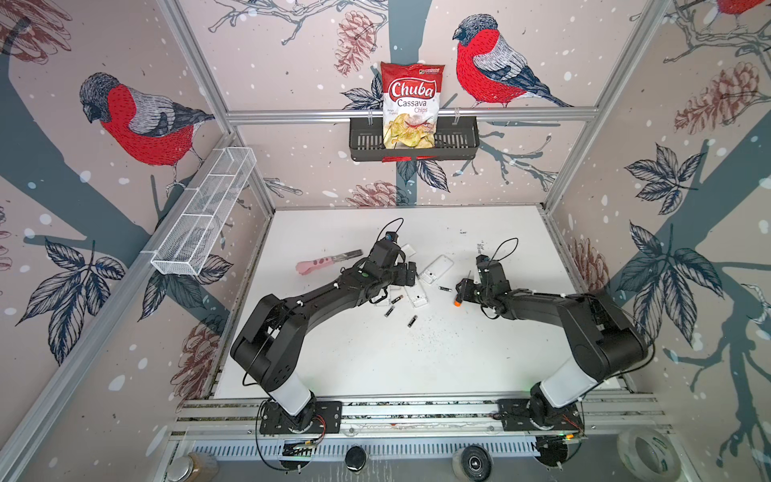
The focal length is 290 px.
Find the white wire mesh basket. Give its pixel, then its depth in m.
(203, 209), 0.800 m
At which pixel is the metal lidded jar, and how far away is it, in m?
(193, 466), 0.608 m
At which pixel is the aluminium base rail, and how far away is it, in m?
(209, 417), 0.759 m
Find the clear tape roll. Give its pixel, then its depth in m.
(646, 454), 0.711 m
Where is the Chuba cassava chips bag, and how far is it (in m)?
(410, 113), 0.862 m
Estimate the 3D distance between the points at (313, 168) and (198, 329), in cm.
65.2
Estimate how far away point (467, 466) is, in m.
0.59
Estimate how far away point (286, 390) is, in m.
0.55
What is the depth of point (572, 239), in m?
1.12
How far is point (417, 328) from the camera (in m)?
0.90
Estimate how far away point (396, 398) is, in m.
0.78
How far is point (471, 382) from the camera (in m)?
0.83
